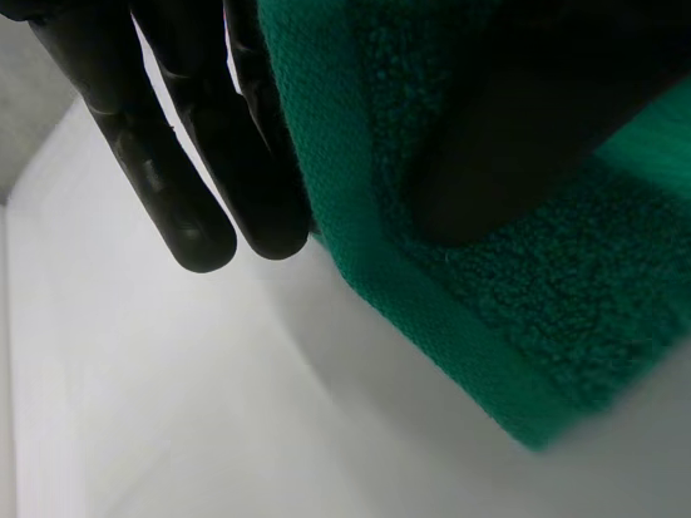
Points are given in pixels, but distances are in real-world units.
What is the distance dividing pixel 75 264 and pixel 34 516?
184 millimetres

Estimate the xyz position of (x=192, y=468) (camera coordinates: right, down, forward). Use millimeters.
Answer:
(-65, 90, 207)

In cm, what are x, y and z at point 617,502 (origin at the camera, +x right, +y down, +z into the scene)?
(6.1, 5.5, 11.1)

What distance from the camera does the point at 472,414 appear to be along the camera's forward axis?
0.464ft

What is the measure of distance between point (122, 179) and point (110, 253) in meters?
0.08

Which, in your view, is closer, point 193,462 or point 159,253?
point 193,462

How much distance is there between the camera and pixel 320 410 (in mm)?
176

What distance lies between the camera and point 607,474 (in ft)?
0.38

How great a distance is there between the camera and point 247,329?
8.77 inches

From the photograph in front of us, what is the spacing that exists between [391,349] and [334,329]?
0.096 feet

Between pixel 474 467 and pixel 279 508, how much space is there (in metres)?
0.07

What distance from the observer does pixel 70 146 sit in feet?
1.75

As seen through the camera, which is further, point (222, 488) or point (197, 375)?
point (197, 375)

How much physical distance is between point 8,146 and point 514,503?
69.0 cm

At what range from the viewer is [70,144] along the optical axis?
0.53 m

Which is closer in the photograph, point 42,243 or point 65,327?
point 65,327

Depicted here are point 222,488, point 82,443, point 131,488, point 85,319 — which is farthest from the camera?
point 85,319

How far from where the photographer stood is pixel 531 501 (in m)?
0.12

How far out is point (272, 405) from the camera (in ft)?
0.63

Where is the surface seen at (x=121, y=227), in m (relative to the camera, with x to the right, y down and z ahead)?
(-0.167, -0.023, 0.361)

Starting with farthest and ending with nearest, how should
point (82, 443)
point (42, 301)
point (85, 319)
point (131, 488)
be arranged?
point (42, 301)
point (85, 319)
point (82, 443)
point (131, 488)

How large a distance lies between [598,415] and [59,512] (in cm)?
28.5

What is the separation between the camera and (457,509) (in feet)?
0.43
